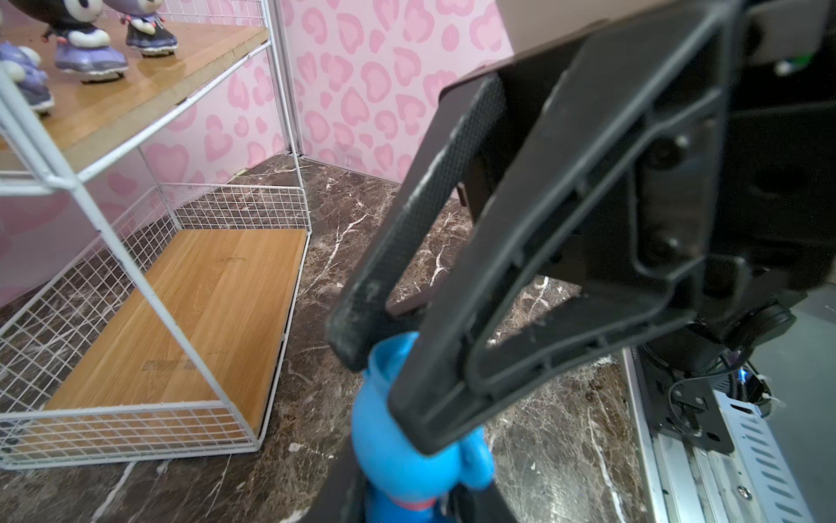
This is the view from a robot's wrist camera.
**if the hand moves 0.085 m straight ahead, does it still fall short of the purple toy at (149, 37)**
yes

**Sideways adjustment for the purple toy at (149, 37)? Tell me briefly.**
Roughly 0.169 m to the left for the purple toy at (149, 37).

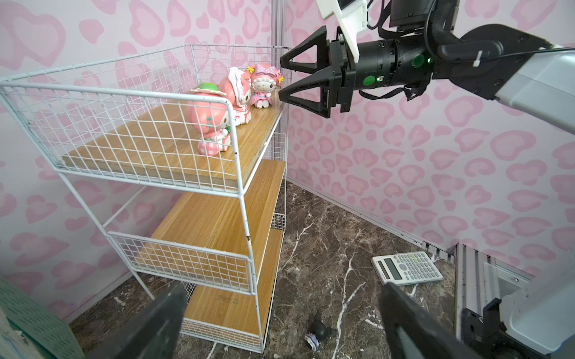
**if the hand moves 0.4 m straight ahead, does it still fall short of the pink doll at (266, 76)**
no

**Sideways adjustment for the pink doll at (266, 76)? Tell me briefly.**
Roughly 0.021 m to the left for the pink doll at (266, 76).

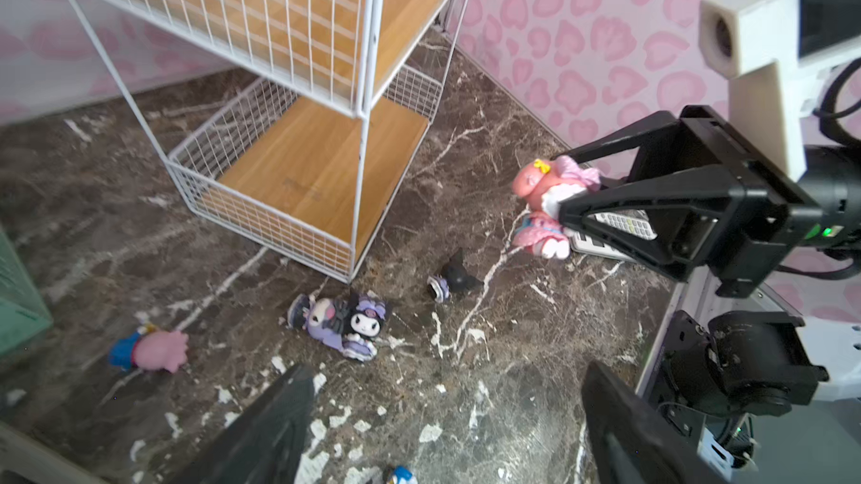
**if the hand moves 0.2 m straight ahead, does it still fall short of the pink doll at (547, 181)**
no

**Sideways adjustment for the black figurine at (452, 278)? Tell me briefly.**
Roughly 0.007 m to the right for the black figurine at (452, 278).

